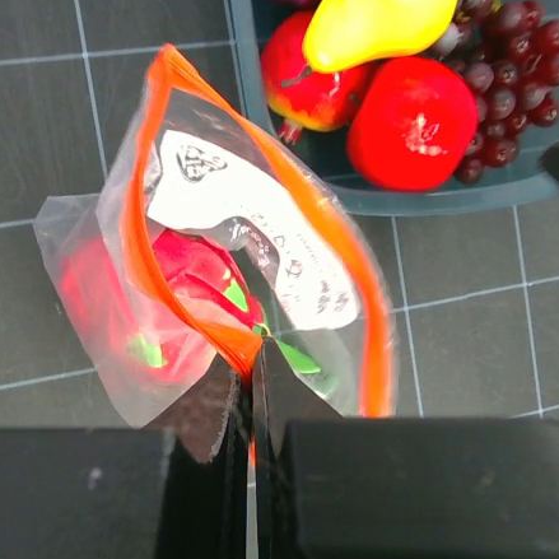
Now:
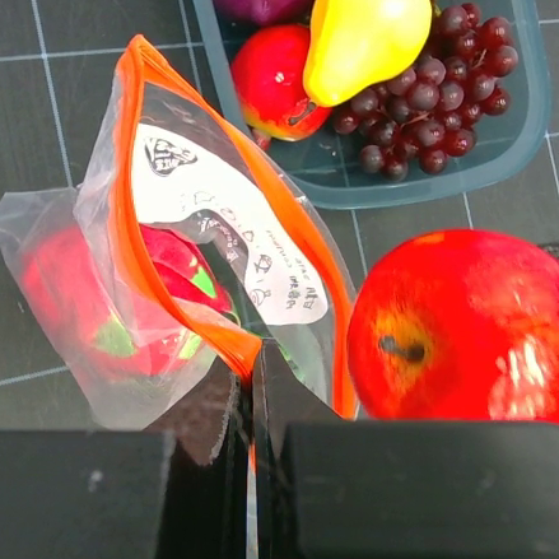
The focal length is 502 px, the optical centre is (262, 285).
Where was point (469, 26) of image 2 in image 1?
[528, 25]
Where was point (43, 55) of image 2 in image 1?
[84, 54]
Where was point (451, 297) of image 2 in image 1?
moved
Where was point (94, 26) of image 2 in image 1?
[135, 23]
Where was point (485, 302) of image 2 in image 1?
moved
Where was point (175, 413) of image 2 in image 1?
on the gripper
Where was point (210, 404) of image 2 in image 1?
on the gripper
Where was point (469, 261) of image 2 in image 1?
moved
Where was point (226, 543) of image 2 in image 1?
on the gripper
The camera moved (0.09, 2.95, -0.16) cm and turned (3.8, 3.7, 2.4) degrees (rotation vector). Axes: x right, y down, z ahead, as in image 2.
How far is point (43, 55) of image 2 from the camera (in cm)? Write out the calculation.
Same point in image 1: (84, 54)
Lens distortion: small
With the camera's turn undone = (84, 54) rotated by (-3.8, -3.7, -2.4) degrees = (43, 96)
Parallax in y = 96 - 55 = 41 px
Pixels from centre = 96 - 285 = -189 px
Depth = (focal length × move down - pixels from centre × move ahead) / parallax = (502 × 2.95 - (-189) × (-0.16)) / 41 = (1480.9 - 30.24) / 41 = 1450.66 / 41 = 35.4 cm
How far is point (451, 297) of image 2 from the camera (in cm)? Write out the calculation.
Same point in image 1: it moved, so can't triangulate
Depth ≈ 14.4 cm
